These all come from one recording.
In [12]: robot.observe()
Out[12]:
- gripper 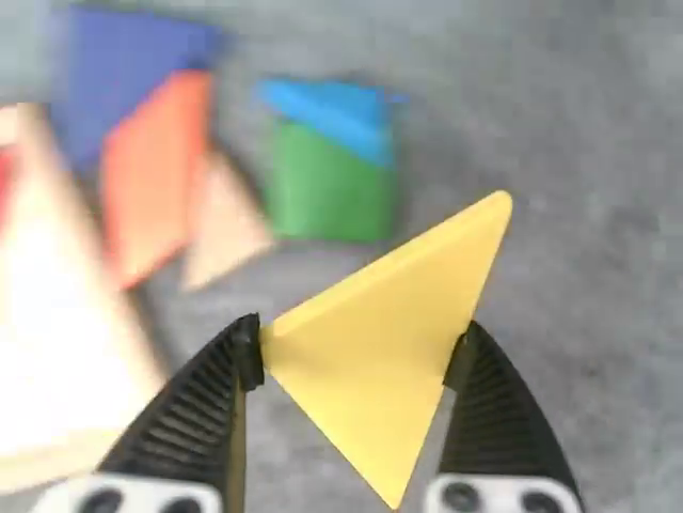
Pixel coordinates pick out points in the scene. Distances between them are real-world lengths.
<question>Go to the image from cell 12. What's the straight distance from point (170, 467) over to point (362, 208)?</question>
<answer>About 9.1 cm</answer>
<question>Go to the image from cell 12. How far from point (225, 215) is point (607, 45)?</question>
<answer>About 12.3 cm</answer>
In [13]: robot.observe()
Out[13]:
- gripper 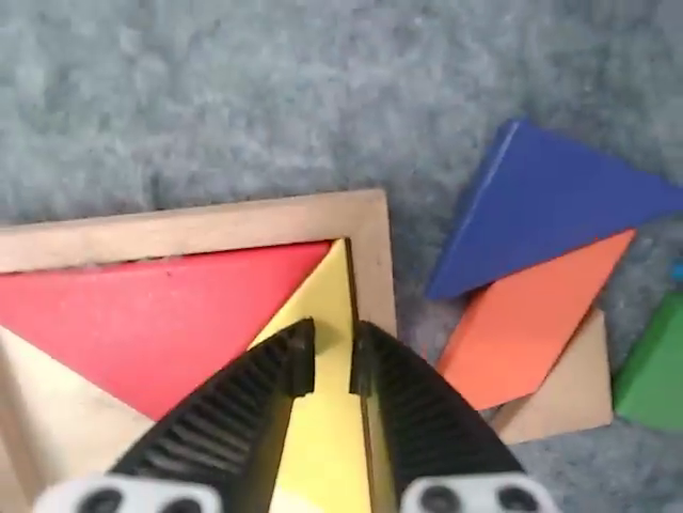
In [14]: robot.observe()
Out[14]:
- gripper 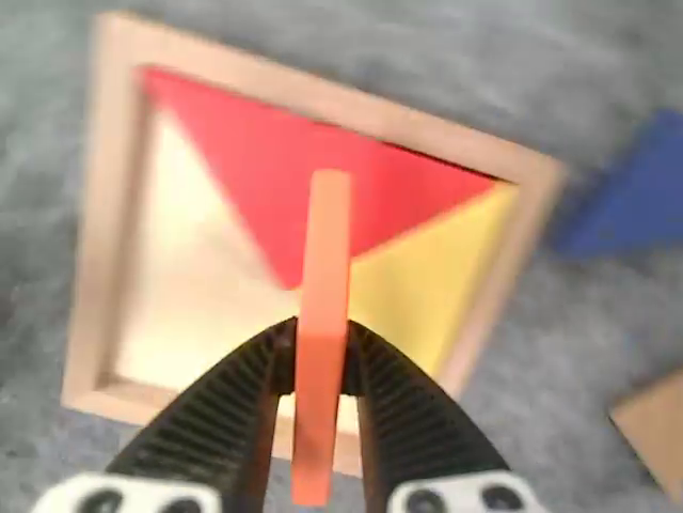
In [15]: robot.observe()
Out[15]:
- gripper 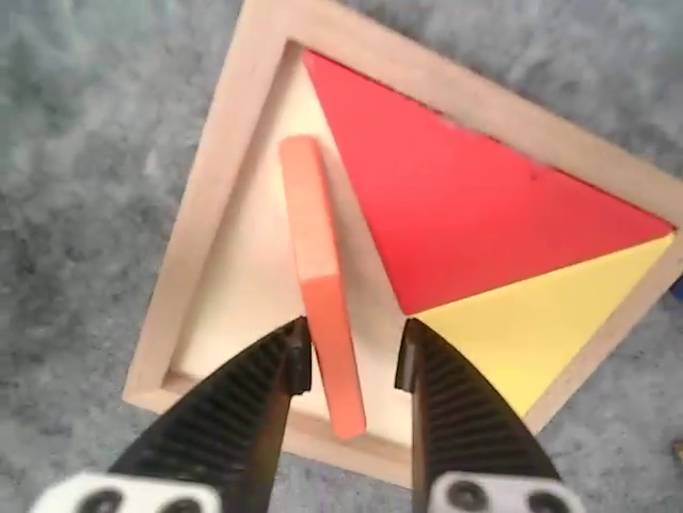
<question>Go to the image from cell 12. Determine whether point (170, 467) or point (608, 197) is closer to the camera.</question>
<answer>Point (170, 467)</answer>
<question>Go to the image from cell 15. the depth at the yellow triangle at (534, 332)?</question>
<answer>About 13.2 cm</answer>
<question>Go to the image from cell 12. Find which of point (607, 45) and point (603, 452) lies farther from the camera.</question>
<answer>Point (603, 452)</answer>
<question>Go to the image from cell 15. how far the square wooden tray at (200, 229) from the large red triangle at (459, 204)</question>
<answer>About 6.3 cm</answer>
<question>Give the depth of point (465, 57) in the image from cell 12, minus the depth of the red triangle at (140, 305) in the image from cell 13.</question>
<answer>2.2 cm</answer>
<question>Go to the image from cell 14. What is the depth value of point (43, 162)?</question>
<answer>About 13.6 cm</answer>
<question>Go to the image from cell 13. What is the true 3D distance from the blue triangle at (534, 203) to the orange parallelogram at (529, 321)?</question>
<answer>About 3.1 cm</answer>
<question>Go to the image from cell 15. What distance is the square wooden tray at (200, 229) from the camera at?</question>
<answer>About 11.9 cm</answer>
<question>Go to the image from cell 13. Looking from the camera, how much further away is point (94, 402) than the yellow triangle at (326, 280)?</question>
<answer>About 2.1 cm</answer>
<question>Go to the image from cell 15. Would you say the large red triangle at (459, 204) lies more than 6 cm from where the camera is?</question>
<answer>Yes</answer>
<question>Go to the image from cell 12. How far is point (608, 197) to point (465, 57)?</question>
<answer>About 6.3 cm</answer>
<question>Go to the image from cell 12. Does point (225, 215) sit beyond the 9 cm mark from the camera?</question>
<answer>Yes</answer>
